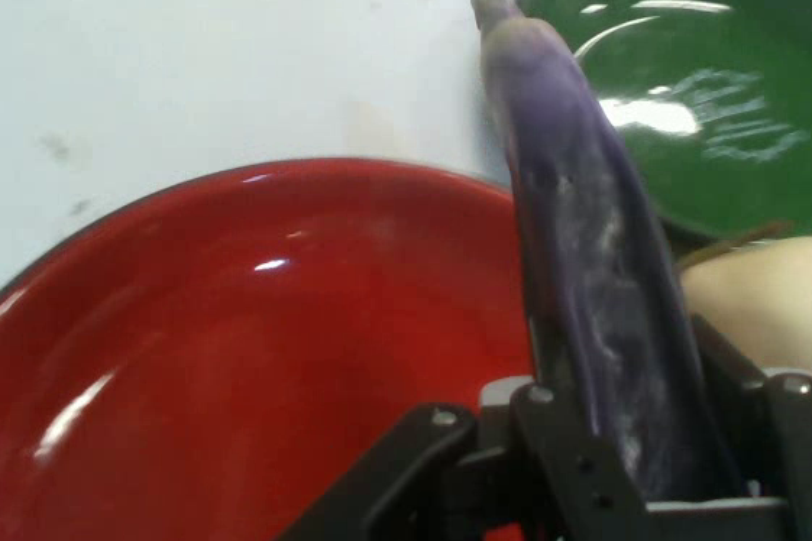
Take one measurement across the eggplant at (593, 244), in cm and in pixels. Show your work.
Real size ≈ 2.9 cm
Endpoints: (523, 267), (659, 224)
Apparent size = √((659 − 523)² + (267 − 224)²) = 143 px
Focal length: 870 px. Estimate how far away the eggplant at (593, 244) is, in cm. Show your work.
Depth = focal length × real size ÷ apparent size = 870 × 2.9 ÷ 143 = 17.6 cm
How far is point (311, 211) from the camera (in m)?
0.325
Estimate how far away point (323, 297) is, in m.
0.321
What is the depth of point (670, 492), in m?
0.153
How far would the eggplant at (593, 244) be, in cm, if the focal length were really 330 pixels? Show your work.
Depth = focal length × real size ÷ apparent size = 330 × 2.9 ÷ 143 = 6.7 cm
